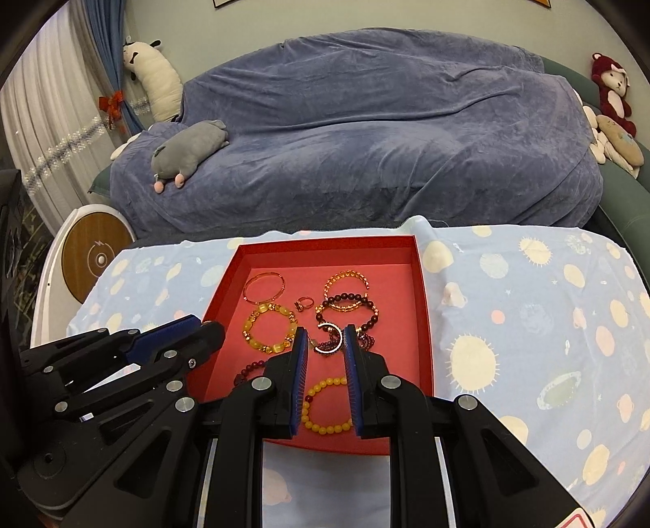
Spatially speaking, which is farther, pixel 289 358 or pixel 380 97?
pixel 380 97

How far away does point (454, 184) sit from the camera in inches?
27.57

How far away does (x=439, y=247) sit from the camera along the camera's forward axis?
30.7 cm

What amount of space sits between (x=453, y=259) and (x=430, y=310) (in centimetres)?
8.4

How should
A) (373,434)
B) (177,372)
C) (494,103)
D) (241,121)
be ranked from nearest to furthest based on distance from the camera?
(373,434), (177,372), (494,103), (241,121)

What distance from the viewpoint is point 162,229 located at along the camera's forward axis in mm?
981

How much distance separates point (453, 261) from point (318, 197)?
1.933 ft

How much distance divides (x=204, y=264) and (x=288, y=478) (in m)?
0.361

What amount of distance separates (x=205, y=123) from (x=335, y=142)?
0.723 metres

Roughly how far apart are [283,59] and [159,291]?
1.245m

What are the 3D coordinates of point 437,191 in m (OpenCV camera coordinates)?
(0.355, -0.233, 0.723)

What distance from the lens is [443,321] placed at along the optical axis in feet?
0.800

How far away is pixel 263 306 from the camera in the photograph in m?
0.313

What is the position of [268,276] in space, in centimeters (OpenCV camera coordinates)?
(-8.1, 1.8, 35.7)

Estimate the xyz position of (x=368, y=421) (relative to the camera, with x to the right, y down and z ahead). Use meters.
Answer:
(0.012, 0.044, 0.060)

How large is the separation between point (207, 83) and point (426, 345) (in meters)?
1.646

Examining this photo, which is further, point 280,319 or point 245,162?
point 245,162

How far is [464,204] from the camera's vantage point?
734 mm

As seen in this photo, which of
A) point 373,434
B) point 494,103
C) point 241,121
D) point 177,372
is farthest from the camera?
point 241,121

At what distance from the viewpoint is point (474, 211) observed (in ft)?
2.415

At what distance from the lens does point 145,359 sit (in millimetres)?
107

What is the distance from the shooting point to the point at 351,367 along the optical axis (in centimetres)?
8.5

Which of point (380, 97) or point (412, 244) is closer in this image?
point (412, 244)
